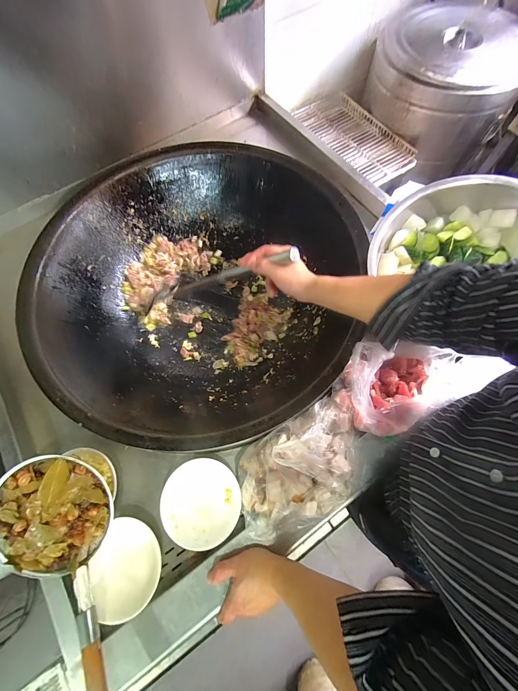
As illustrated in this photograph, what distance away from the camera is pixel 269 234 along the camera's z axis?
0.874 m

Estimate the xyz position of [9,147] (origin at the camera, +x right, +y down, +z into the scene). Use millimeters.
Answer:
(-633, -503, 680)

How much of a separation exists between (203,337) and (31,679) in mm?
1562

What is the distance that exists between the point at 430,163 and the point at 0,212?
1.477m

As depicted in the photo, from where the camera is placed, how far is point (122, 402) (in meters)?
0.610

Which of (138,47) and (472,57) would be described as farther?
(472,57)

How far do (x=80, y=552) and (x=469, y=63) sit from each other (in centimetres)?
167.7

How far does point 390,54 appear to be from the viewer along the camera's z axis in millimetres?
931

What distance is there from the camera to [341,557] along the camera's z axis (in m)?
1.143

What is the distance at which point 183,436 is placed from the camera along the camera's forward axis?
517 mm

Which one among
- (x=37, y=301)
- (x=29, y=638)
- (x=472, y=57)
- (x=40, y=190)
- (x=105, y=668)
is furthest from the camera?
(x=29, y=638)

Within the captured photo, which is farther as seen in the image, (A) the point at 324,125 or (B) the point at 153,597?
(A) the point at 324,125

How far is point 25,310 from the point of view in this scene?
2.011 feet

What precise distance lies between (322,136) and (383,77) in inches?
10.04

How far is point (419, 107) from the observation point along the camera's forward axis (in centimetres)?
95.7

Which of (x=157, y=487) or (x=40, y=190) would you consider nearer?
(x=157, y=487)

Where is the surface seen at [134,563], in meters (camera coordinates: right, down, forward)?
(-0.236, 0.413, 0.510)

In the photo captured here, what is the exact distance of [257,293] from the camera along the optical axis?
2.924 feet

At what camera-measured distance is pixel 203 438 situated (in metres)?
0.514

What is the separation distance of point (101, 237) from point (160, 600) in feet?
2.890

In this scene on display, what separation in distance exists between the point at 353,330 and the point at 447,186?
1.191 ft

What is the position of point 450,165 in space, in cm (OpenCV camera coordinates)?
(81.6, -76.6, 114.5)

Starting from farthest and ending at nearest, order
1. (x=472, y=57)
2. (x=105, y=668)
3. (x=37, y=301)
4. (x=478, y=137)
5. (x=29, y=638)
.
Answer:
(x=29, y=638) → (x=478, y=137) → (x=472, y=57) → (x=37, y=301) → (x=105, y=668)
